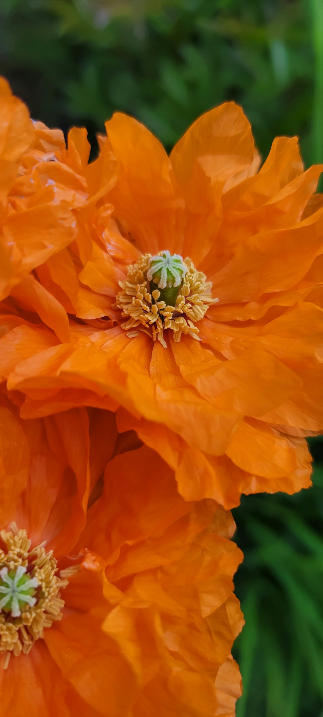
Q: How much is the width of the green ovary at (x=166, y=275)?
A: 9 millimeters
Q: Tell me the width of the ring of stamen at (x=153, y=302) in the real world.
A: 26 millimeters
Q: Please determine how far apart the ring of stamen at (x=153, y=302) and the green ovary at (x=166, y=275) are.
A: 8 millimeters
